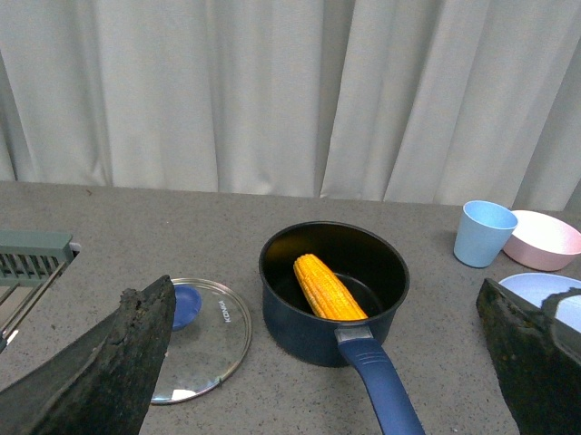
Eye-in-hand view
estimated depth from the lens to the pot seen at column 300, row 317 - 35 cm
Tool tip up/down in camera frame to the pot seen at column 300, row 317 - down
